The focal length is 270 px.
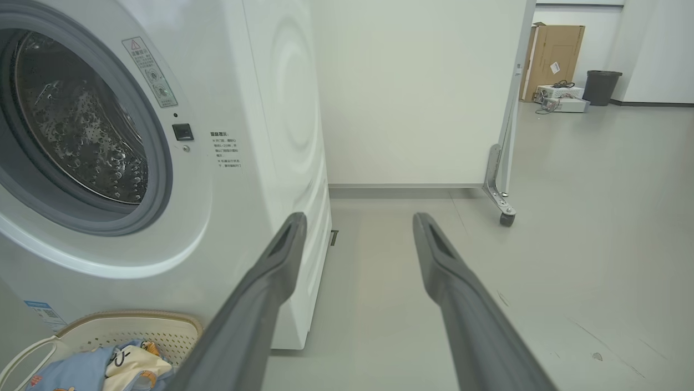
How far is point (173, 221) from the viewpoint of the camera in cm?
41.1

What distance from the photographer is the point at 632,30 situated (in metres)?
2.171

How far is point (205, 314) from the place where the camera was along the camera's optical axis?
0.479 metres

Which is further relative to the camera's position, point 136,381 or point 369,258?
point 369,258

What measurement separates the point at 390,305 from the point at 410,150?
54.5 cm

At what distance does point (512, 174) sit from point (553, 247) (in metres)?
0.542

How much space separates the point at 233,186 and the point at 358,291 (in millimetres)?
456

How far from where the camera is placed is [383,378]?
49.4 cm

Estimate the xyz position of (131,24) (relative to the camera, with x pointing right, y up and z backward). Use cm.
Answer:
(-22.5, 17.9, -28.9)

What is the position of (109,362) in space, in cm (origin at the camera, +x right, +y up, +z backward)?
(-40.8, -28.5, -43.3)

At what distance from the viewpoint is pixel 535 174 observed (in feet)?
4.114

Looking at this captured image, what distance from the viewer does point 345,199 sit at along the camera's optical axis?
1.123 metres

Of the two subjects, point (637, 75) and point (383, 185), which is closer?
point (383, 185)

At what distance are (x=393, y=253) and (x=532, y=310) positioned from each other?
372mm

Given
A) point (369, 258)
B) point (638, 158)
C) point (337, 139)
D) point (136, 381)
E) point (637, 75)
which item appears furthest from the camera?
point (637, 75)

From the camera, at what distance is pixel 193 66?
0.967 feet

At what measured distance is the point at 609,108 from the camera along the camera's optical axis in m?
2.358

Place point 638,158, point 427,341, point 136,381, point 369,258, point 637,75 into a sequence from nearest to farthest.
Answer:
point 136,381
point 427,341
point 369,258
point 638,158
point 637,75

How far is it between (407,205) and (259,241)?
0.756 m

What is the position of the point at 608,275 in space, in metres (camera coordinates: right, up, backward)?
(0.696, -0.210, -0.691)

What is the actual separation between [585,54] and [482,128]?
2.513 meters

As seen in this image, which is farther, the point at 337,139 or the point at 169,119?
the point at 337,139

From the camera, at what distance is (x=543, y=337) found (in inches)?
21.67
